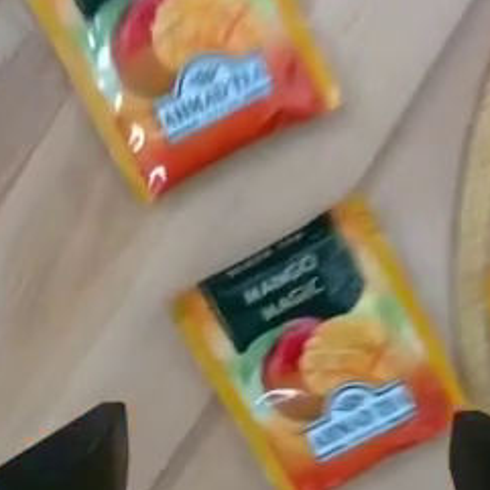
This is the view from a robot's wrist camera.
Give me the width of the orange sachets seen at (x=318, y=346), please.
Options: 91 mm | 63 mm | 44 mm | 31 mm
63 mm
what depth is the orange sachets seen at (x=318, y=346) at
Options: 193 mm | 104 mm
193 mm
